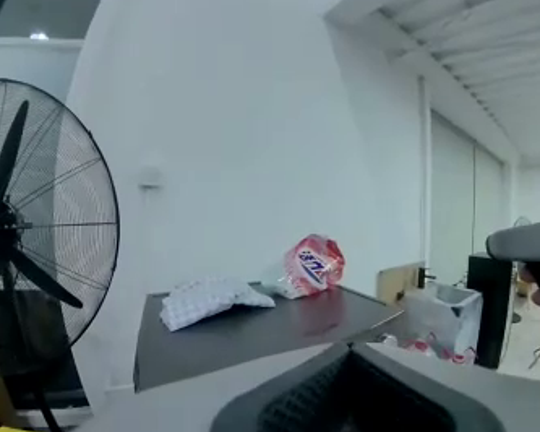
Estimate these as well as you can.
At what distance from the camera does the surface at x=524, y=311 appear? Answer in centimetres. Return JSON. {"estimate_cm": 215.4}
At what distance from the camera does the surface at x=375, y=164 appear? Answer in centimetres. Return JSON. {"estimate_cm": 156.3}
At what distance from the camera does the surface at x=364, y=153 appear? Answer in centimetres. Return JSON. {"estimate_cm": 151.5}
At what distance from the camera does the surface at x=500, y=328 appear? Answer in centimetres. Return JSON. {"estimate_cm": 135.5}
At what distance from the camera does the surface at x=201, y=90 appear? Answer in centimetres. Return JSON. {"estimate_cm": 108.9}
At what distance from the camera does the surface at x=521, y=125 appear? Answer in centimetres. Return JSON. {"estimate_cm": 239.7}
